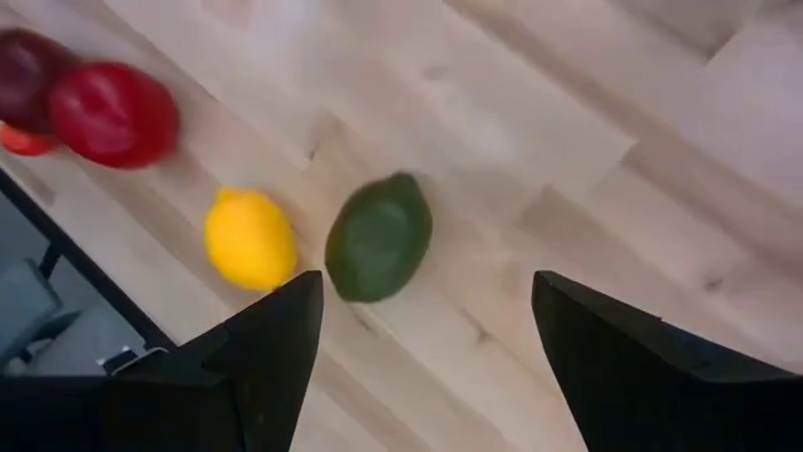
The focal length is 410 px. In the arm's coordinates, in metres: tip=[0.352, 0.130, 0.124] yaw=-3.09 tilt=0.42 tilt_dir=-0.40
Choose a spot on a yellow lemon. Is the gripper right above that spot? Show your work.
Yellow lemon: pixel (246, 226)
Going straight down, the gripper lands at: (506, 218)
Error right in the picture ≈ -0.141 m
Error up in the picture ≈ -0.007 m
Picture right, in the arm's axes = (cos(yaw), sin(yaw)) = (cos(-3.09), sin(-3.09)) = (-0.999, -0.052)
Picture up, in the arm's axes = (-sin(yaw), cos(yaw)) = (0.052, -0.999)
Move = error right * picture right + error up * picture up = -0.141 * (-0.999, -0.052) + (-0.007) * (0.052, -0.999) = (0.140, 0.014) m
Goal = tip + move = (0.352, 0.130) + (0.140, 0.014) = (0.492, 0.144) m
Distance to move = sqrt(0.140^2 + 0.014^2) = 0.141 m
Lined up (within 0.02 m)? 0.141 >= 0.02, so no
